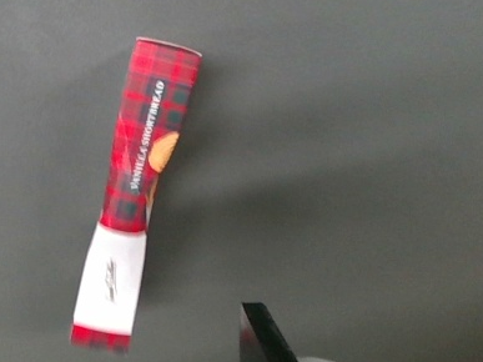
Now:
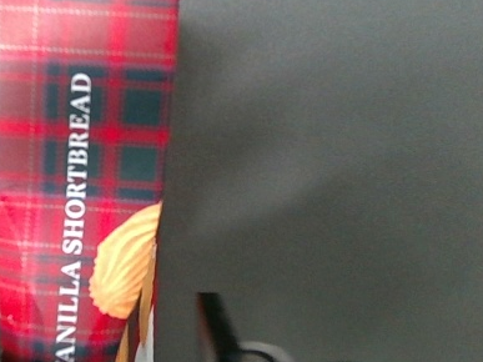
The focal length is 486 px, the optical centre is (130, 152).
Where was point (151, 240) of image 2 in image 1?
[173, 146]
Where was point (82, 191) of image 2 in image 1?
[152, 124]
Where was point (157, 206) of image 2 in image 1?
[178, 134]
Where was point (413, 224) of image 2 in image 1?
[294, 177]
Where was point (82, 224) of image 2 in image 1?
[150, 135]
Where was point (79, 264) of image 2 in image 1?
[146, 149]
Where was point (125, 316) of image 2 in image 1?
[159, 170]
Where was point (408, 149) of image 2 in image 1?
[297, 139]
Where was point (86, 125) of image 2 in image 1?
[159, 100]
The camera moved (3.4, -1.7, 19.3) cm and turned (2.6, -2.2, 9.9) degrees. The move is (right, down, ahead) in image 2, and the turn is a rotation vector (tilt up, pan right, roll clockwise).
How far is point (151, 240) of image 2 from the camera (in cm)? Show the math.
Same point in image 1: (173, 146)
Lens distortion: small
Corrected for the turn = (173, 146) rotated by (-2.6, 2.2, -9.9) degrees = (192, 159)
Disparity in y = 159 − 240 = -81 px
Pixels from centre = 159 − 152 = 7 px
Depth = (focal length × move down − pixels from centre × move ahead) / disparity = (486 × (-1.7) − 7 × 19.3) / (-81) = (-826.2 − 135.1) / (-81) = -961.3 / (-81) = 11.9 cm
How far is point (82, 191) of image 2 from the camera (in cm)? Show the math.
Same point in image 1: (152, 124)
Lens distortion: small
Corrected for the turn = (152, 124) rotated by (-2.6, 2.2, -9.9) degrees = (167, 141)
Disparity in x = 167 − 82 = 85 px
Pixels from centre = 167 − 130 = 37 px
Depth = (focal length × move right − pixels from centre × move ahead) / disparity = (486 × 3.4 − 37 × 19.3) / 85 = (1652.4 − 714.1) / 85 = 938.3 / 85 = 11.0 cm
